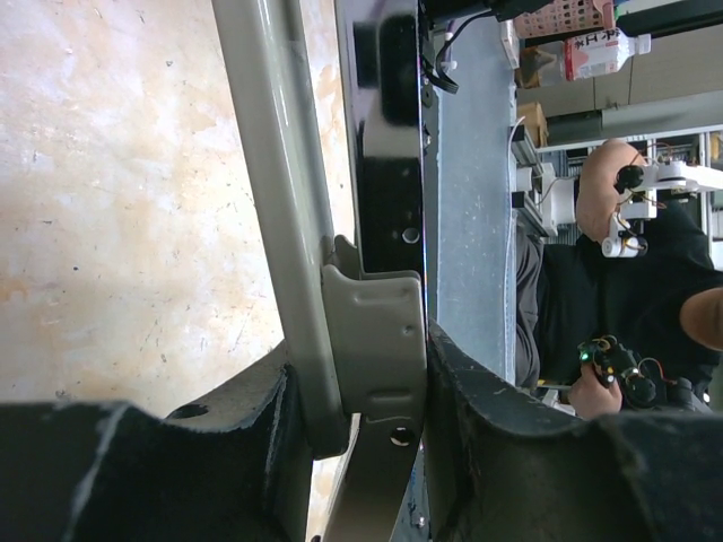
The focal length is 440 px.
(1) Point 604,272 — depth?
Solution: 41.2 inches
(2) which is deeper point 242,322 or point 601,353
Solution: Point 601,353
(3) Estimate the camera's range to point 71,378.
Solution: 5.6 inches
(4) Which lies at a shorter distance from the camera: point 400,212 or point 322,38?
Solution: Point 400,212
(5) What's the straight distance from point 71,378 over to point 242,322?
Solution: 3.1 inches
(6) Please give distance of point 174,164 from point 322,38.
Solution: 5.9 inches
